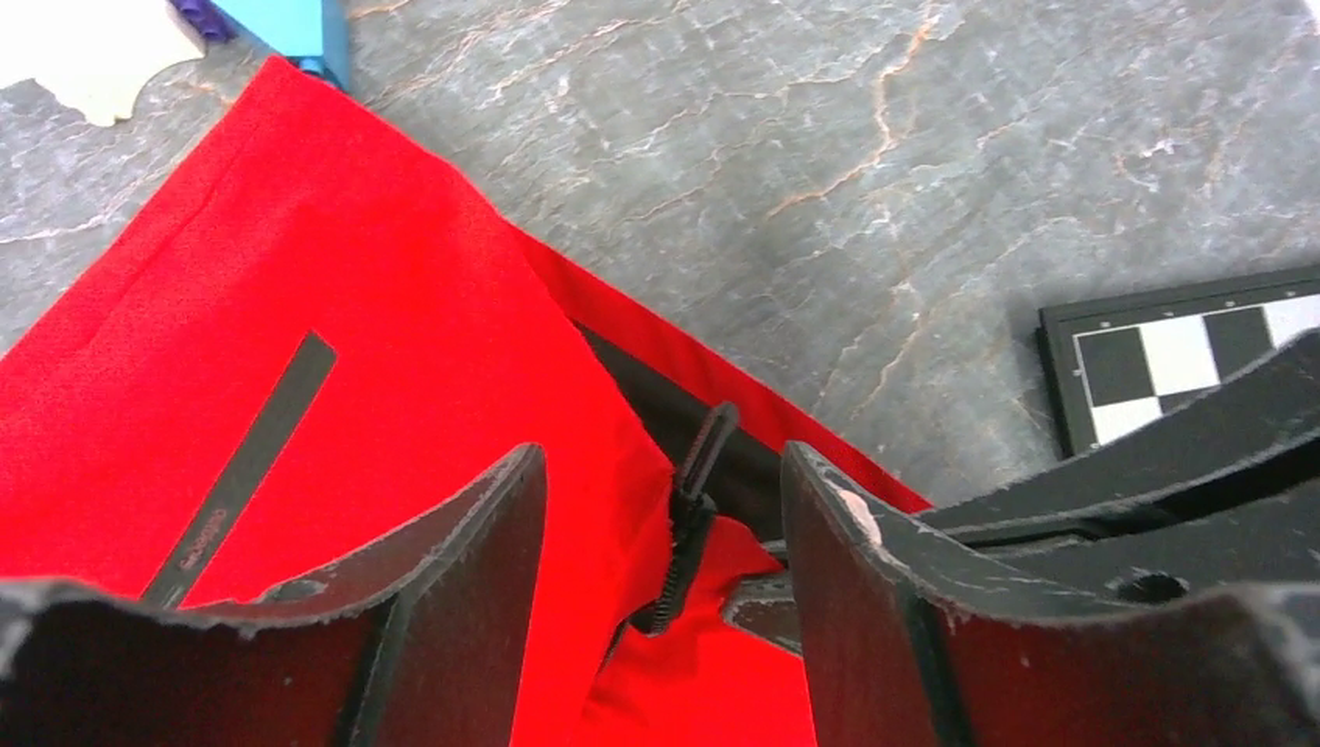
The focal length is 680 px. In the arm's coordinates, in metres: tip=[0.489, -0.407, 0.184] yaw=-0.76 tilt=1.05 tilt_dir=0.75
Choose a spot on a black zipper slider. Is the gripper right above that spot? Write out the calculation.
Black zipper slider: pixel (687, 509)
Going straight down, the gripper lands at: (659, 460)
Gap right in the picture ≈ 0.006 m
Gap up in the picture ≈ -0.011 m
Picture right, in the arm's axes = (cos(yaw), sin(yaw)) = (cos(-0.76), sin(-0.76)) = (0.725, -0.689)
Picture up, in the arm's axes = (-sin(yaw), cos(yaw)) = (0.689, 0.725)
Move = gap right × picture right + gap up × picture up = 0.006 × (0.725, -0.689) + (-0.011) × (0.689, 0.725) = (-0.003, -0.012) m
Target = tip + move = (0.489, -0.407) + (-0.003, -0.012) = (0.486, -0.419) m
Length of the move = √((-0.003)² + (-0.012)²) = 0.012 m
Lined up (within 0.02 m)? 0.012 < 0.02, so yes
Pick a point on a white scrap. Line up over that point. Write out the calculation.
White scrap: pixel (94, 55)
Going straight down, the gripper lands at: (659, 460)
Gap right in the picture ≈ -0.227 m
Gap up in the picture ≈ 0.175 m
Picture right, in the arm's axes = (cos(yaw), sin(yaw)) = (cos(-0.76), sin(-0.76)) = (0.725, -0.689)
Picture up, in the arm's axes = (-sin(yaw), cos(yaw)) = (0.689, 0.725)
Move = gap right × picture right + gap up × picture up = -0.227 × (0.725, -0.689) + 0.175 × (0.689, 0.725) = (-0.044, 0.283) m
Target = tip + move = (0.489, -0.407) + (-0.044, 0.283) = (0.445, -0.124) m
Length of the move = √((-0.044)² + 0.283²) = 0.286 m
Lined up to begin with (within 0.02 m)? 0.286 ≥ 0.02, so no
